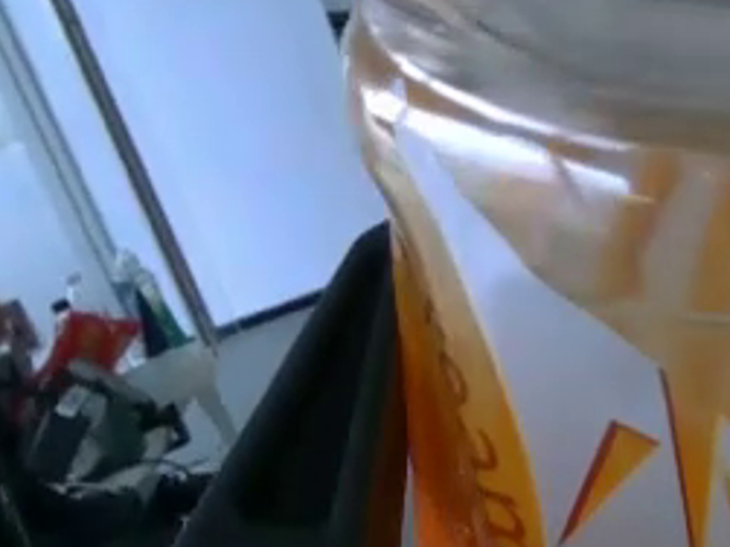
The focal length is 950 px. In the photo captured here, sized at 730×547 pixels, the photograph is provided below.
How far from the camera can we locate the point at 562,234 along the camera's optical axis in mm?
74

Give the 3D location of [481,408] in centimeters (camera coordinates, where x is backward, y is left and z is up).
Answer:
(-8.4, -1.0, -1.2)

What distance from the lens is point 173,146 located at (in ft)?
12.202

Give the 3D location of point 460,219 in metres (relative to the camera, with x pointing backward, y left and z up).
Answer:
(-0.079, -0.008, 0.004)

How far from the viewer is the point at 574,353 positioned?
0.254 ft

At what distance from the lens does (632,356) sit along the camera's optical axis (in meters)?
0.076

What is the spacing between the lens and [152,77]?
3656mm

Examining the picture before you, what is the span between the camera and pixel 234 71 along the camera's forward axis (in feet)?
11.972

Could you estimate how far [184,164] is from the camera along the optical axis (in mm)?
3734

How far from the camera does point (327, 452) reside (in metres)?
0.089

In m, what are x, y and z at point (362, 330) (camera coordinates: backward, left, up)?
(-0.102, 0.000, -0.006)

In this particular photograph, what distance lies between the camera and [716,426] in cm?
7.6
